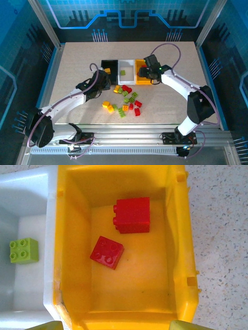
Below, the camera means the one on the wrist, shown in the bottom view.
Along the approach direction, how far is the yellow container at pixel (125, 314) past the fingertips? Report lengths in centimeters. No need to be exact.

7 centimeters from the fingertips.

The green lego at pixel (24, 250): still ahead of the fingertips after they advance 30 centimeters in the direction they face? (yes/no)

No

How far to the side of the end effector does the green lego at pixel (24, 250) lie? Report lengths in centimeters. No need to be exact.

Roughly 13 centimeters to the left.

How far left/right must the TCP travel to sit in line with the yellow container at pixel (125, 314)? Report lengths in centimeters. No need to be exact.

It comes to 1 centimeter to the right.

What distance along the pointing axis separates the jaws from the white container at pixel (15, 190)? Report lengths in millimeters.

About 144 millimeters.

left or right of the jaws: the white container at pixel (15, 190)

Going by the photo, left.

